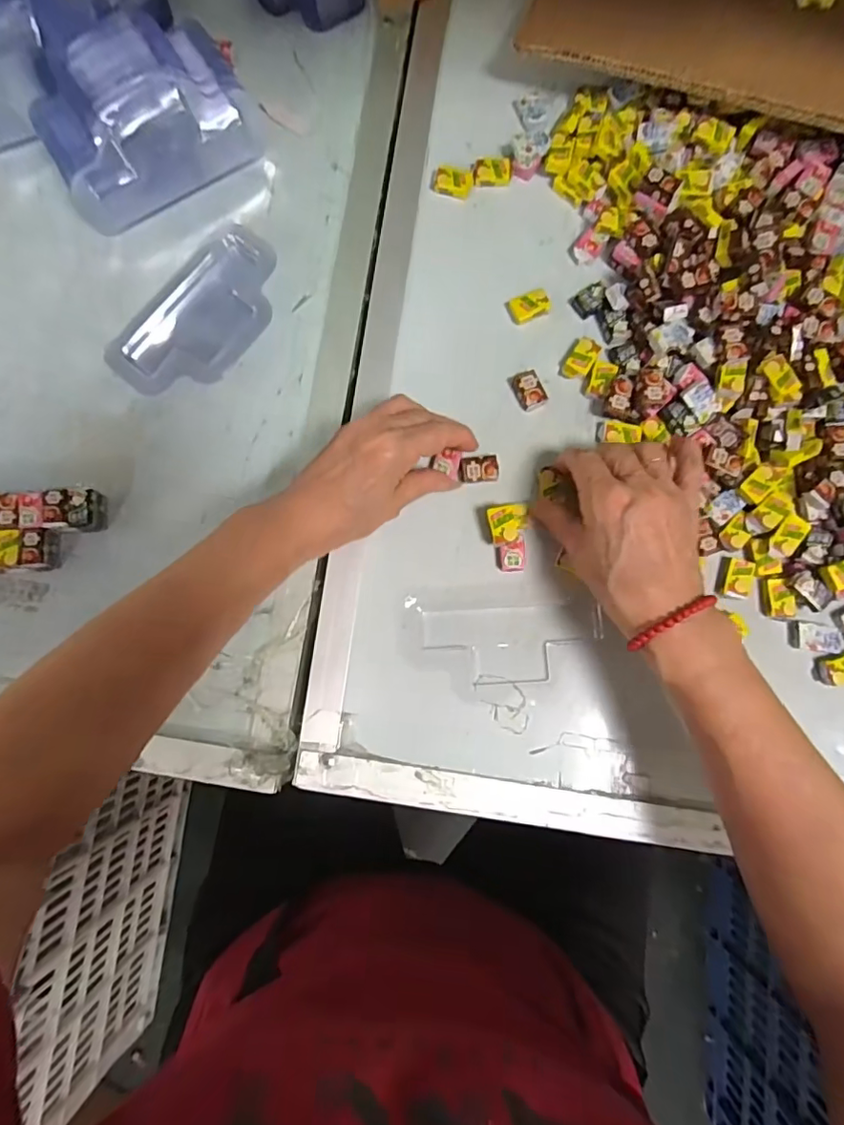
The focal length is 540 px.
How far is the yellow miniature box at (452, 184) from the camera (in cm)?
40.4
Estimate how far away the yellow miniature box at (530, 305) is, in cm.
38.9
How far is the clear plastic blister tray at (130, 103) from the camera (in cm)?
38.0
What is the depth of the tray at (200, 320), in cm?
39.5
